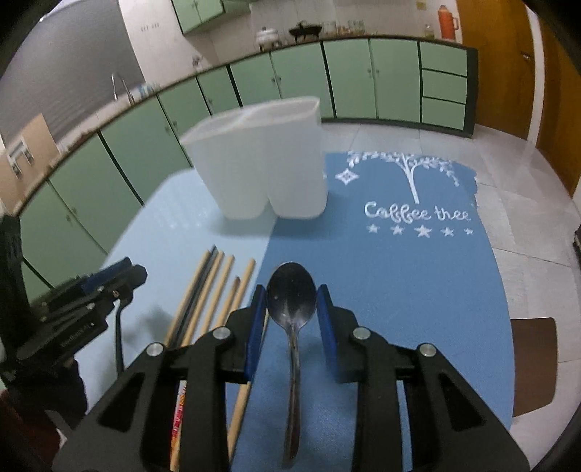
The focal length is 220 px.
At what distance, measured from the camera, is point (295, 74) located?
4.928 ft

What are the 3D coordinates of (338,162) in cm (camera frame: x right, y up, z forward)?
(7.3, 11.7, 32.6)

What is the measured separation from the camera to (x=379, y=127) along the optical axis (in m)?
1.54

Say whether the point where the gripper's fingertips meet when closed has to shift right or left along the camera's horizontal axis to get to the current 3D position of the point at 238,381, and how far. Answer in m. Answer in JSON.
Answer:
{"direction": "left", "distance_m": 0.019}

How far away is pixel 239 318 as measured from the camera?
8.8 cm

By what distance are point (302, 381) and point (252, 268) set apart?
12.4 centimetres

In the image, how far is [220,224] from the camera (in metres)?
0.29

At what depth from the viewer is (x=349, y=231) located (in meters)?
0.23

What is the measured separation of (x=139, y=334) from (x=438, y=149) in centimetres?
170.2

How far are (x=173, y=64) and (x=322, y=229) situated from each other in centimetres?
255.1

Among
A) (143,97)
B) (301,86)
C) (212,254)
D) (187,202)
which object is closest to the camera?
(212,254)

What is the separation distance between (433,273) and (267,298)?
15.6 centimetres

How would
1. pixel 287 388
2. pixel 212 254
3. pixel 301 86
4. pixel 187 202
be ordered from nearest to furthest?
pixel 287 388, pixel 212 254, pixel 187 202, pixel 301 86

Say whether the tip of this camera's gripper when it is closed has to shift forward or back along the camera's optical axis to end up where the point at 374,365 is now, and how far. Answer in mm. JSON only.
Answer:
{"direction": "back", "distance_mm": 72}

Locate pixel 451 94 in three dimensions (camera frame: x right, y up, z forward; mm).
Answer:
(1196, 1063, 1063)

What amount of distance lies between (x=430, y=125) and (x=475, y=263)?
5.804 feet

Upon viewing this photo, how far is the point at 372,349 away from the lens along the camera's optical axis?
2.56 inches

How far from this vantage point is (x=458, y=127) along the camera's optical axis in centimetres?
122.4

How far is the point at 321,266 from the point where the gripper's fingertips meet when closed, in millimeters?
87

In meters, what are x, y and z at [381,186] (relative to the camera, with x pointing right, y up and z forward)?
(0.118, 0.066, 0.267)

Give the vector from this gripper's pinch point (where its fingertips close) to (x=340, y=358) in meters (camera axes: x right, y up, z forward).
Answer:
(0.015, -0.004, -0.064)

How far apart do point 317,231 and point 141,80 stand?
7.577 feet

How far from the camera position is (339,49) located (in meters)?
1.20

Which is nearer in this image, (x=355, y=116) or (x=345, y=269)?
(x=345, y=269)

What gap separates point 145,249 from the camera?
29.9cm

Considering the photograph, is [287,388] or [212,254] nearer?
[287,388]

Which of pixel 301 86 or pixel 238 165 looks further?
pixel 301 86
